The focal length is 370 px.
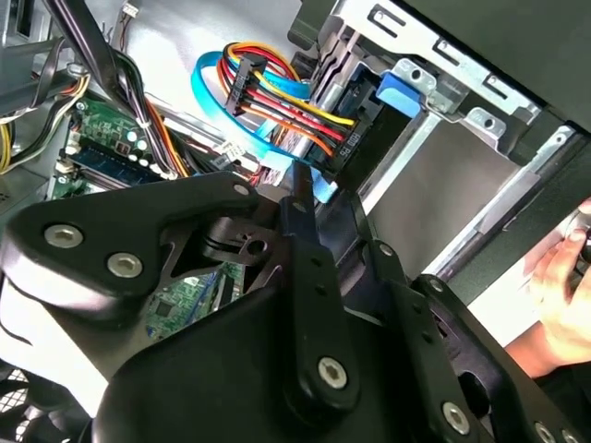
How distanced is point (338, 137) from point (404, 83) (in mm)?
31

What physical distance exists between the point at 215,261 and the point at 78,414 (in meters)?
0.295

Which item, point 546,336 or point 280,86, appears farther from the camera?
point 546,336

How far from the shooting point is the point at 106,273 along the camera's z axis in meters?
0.065

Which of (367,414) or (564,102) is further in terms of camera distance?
(564,102)

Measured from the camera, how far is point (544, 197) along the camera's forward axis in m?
0.140

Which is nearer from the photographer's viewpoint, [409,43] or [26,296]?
[26,296]

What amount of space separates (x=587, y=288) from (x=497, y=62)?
30.6 cm

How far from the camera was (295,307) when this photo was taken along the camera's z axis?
0.244ft

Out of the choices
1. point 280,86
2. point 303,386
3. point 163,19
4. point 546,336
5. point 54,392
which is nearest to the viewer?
point 303,386

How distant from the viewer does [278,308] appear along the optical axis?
8.1 centimetres

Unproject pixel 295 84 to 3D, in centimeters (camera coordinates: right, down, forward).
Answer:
(0.1, -6.7, 18.2)

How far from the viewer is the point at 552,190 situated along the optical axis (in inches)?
5.47

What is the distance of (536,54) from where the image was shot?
115 mm

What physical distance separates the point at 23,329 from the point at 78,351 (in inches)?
0.57

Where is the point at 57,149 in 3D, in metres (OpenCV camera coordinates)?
(-0.203, -0.060, 0.310)

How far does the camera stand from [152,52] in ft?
0.903

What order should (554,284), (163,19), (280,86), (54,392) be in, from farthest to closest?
(554,284), (54,392), (163,19), (280,86)

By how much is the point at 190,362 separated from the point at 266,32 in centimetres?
26.0

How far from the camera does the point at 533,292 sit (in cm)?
37.6

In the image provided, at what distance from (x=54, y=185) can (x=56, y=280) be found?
32.1 cm

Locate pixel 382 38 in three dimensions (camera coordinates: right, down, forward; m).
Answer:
(0.029, -0.059, 0.118)

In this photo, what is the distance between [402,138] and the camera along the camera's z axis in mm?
151
